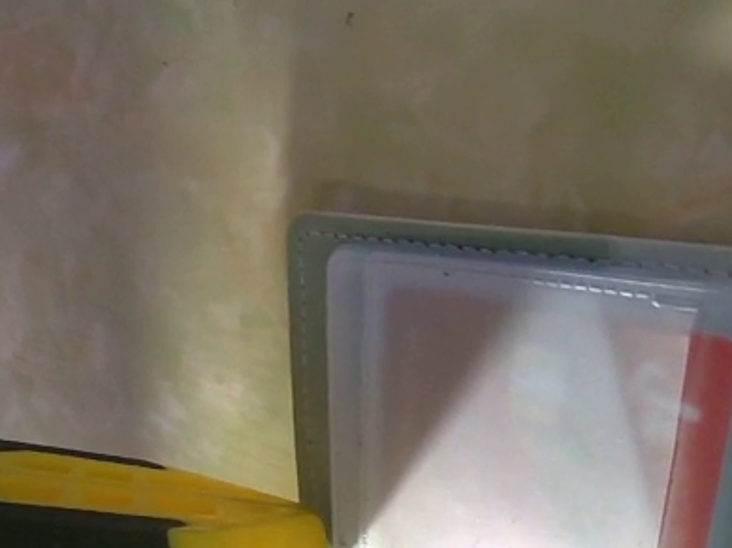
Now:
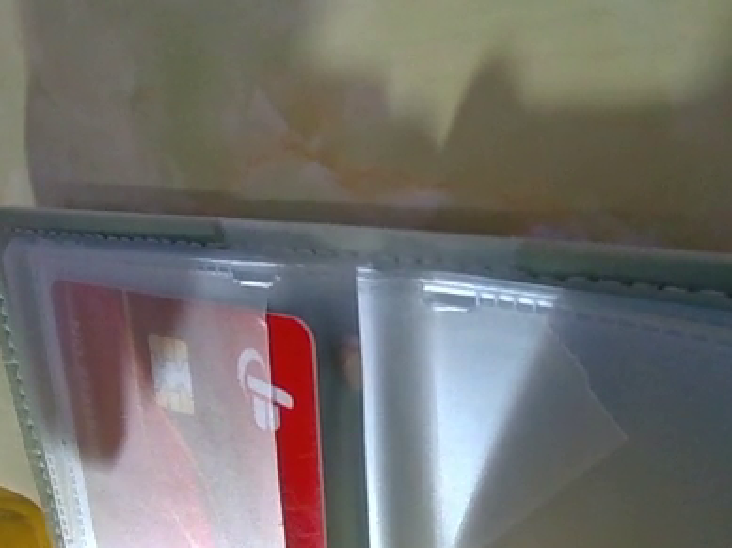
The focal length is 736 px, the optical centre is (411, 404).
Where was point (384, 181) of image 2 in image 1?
out of view
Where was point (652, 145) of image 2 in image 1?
out of view
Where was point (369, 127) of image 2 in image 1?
out of view
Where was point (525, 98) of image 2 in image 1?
out of view
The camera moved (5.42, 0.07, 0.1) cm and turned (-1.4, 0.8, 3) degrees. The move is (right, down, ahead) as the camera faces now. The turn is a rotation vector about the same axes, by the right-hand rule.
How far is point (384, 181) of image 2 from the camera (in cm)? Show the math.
In image 1: out of view, so can't triangulate
Estimated depth ≈ 8.3 cm
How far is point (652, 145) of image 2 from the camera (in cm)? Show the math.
In image 1: out of view, so can't triangulate
Estimated depth ≈ 6.6 cm
